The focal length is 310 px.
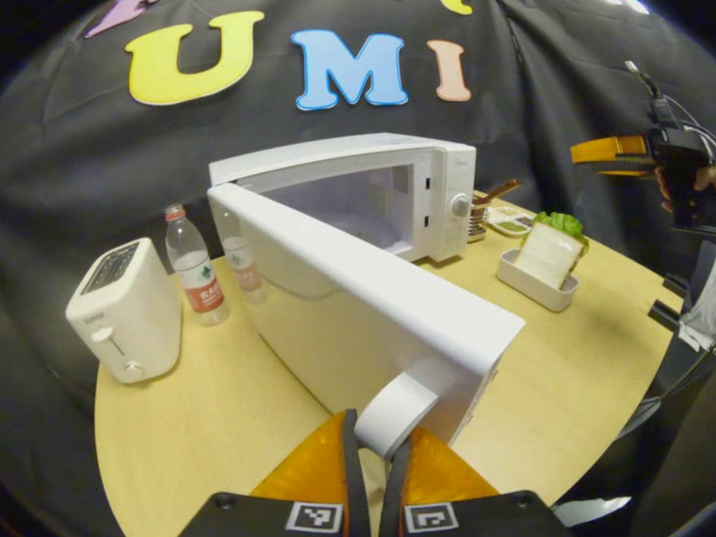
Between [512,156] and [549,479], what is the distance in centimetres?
124.2

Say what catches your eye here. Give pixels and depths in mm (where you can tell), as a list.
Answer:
- white toaster [124,321]: 319 mm
- water bottle [191,266]
- white microwave [375,186]: 617 mm
- wooden table [215,417]: 333 mm
- small white tray [527,282]: 508 mm

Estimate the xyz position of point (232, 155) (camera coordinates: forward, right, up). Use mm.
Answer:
(644, -308, 315)

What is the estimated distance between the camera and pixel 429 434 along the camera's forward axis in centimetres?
10.6

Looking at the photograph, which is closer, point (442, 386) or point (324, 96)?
point (442, 386)

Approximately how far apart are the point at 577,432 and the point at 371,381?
0.336m

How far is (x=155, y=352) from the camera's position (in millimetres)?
370

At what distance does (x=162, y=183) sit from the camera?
1.849 ft

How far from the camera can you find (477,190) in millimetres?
1066

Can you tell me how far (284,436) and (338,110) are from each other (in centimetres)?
84.0

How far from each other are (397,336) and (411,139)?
537 mm

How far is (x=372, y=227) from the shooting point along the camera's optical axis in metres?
0.637

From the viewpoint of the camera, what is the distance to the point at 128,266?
14.75 inches

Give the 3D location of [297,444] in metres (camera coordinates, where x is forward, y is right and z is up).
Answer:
(0.301, -0.077, -0.238)

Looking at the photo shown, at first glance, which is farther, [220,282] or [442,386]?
[220,282]

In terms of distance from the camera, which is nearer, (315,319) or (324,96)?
(315,319)

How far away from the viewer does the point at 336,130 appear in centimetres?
75.4

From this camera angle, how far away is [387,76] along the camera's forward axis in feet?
2.409
